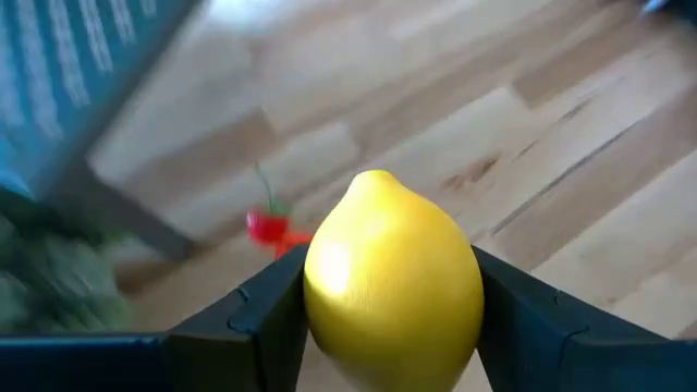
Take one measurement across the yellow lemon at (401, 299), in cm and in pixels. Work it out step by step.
Real size ~ 4.4 cm
Opposite edges: (313, 239), (472, 348)
Size in the image = sqrt((472 - 313)**2 + (348 - 239)**2) = 193 px
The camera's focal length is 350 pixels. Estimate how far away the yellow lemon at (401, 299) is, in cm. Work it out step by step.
Depth = focal length * real size / size in the image = 350 * 4.4 / 193 = 8.0 cm
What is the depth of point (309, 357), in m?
0.232
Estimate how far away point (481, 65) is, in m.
0.315
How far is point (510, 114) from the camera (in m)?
0.301
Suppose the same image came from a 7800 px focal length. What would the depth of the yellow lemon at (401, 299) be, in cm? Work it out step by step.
Depth = focal length * real size / size in the image = 7800 * 4.4 / 193 = 177.8 cm
